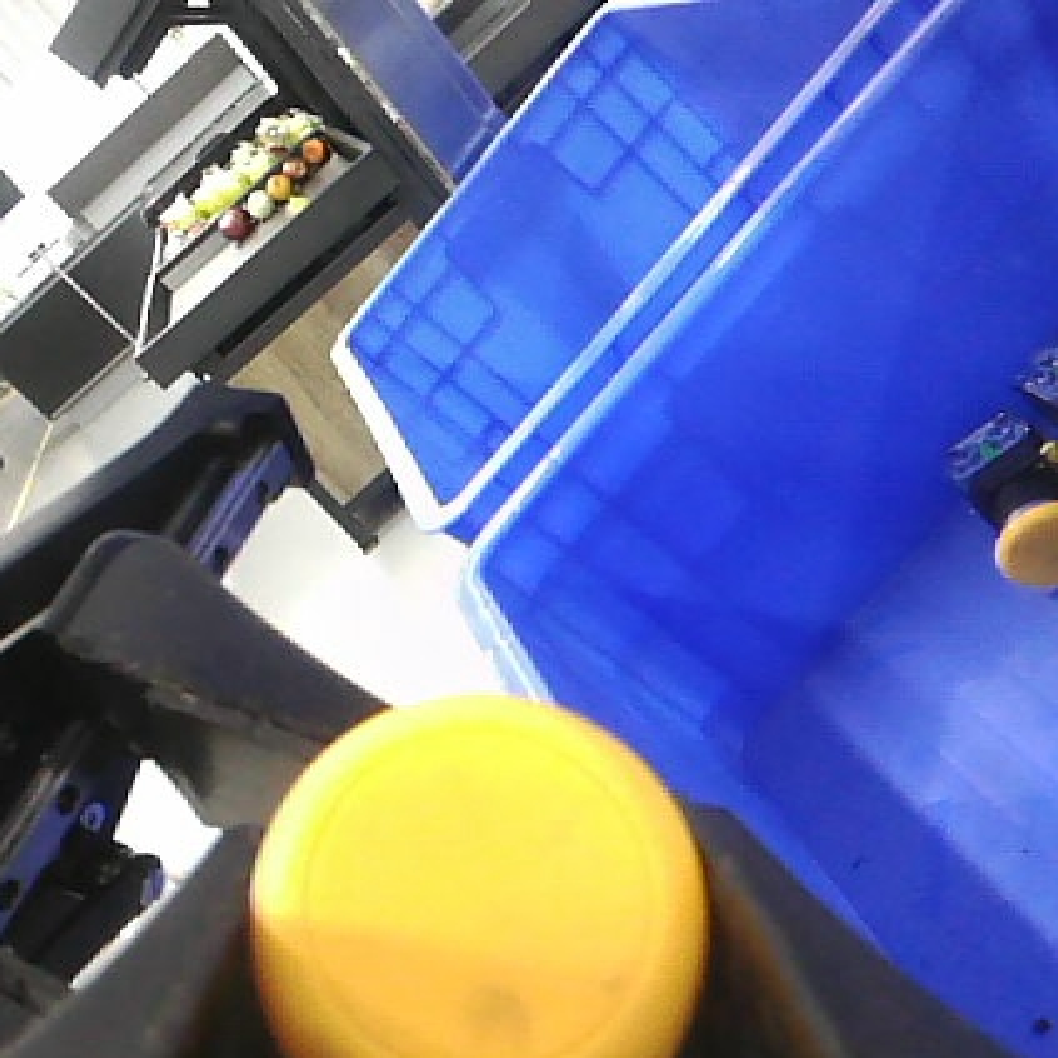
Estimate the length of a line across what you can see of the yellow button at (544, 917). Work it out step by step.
Physical size ≈ 3.6 cm
Opposite edges: (255, 978), (705, 884)
Apparent size = √((705 − 255)² + (978 − 884)²) = 460 px
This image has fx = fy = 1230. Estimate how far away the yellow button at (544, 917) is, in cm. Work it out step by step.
Distance = focal length × physical size ÷ apparent size = 1230 × 3.6 ÷ 460 = 9.6 cm
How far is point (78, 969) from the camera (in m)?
0.178
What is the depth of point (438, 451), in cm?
90.9
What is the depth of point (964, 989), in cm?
41.2
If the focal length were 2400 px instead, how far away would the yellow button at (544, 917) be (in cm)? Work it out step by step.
Distance = focal length × physical size ÷ apparent size = 2400 × 3.6 ÷ 460 = 18.8 cm
